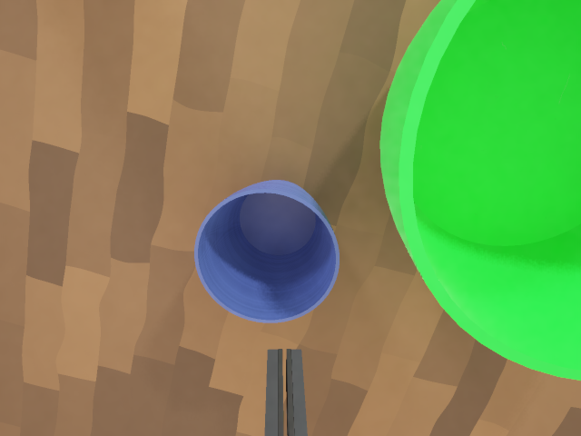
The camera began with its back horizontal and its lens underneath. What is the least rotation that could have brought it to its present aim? 18°.
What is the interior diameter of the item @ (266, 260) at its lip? 2 inches.
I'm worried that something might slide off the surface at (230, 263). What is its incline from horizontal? 81°.
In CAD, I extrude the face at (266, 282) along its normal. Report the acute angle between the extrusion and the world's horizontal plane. 9°.
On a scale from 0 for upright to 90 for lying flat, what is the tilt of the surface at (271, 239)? 90°.
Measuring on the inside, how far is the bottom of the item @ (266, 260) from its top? 2 inches.
